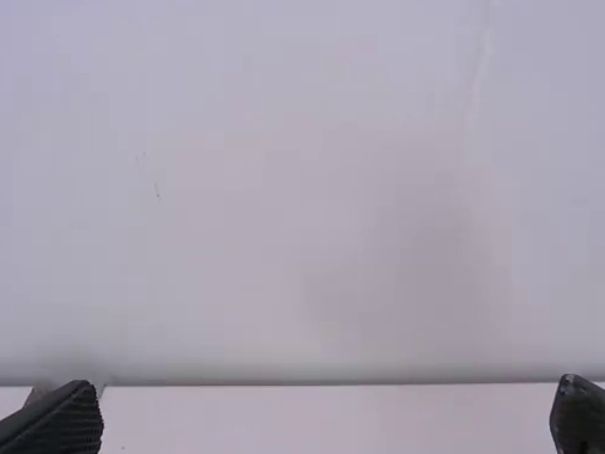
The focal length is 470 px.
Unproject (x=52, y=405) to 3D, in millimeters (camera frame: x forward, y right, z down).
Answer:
(82, -43, 31)

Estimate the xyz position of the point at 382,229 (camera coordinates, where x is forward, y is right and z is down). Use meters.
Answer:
(0.343, 0.059, 0.002)

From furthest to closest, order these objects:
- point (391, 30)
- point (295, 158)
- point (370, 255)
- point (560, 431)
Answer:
point (370, 255) → point (295, 158) → point (391, 30) → point (560, 431)

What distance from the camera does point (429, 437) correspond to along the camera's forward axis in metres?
0.389

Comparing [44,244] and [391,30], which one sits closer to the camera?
[391,30]

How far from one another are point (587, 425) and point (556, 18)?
0.247 meters

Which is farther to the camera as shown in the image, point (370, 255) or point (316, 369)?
point (316, 369)

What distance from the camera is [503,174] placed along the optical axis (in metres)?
0.312

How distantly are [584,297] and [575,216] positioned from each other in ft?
0.294

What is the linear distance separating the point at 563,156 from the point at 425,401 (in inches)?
9.54

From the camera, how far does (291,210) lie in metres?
0.335

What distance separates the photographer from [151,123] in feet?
0.984

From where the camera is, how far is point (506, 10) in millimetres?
252

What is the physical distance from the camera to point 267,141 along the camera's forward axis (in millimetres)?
304

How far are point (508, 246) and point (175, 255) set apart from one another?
254 mm

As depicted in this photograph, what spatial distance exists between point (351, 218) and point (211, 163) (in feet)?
0.343

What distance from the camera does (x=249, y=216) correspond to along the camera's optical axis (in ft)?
1.114

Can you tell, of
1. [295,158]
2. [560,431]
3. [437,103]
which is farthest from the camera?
[295,158]

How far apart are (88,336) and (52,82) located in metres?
0.234

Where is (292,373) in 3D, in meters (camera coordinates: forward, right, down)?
(0.444, -0.009, 0.138)

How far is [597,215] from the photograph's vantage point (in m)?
0.330

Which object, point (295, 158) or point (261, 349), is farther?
point (261, 349)

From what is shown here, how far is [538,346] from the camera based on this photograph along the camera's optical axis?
16.39 inches
